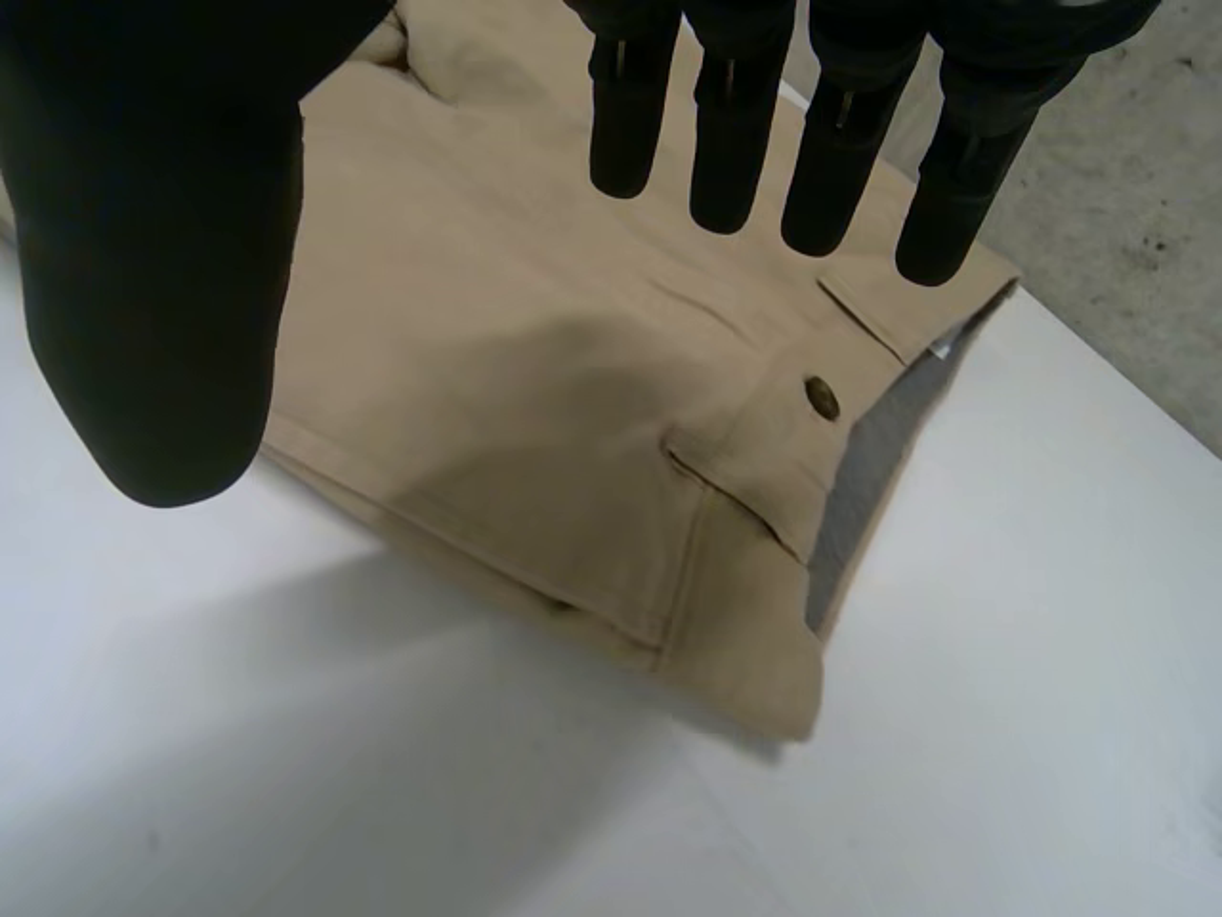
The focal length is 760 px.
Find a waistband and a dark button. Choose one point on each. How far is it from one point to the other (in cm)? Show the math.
Waistband: at (537, 383), depth: about 21.3 cm
Dark button: at (821, 400), depth: about 27.8 cm
Gap across the image: about 9.9 cm
Depth gap = 27.8 - 21.3 = 6.5 cm
Distance = sqrt(gap across the image^2 + depth gap^2) = sqrt(9.9^2 + 6.5^2) = 11.8 cm
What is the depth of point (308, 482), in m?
0.165
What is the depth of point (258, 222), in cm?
6.3
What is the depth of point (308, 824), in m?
0.134
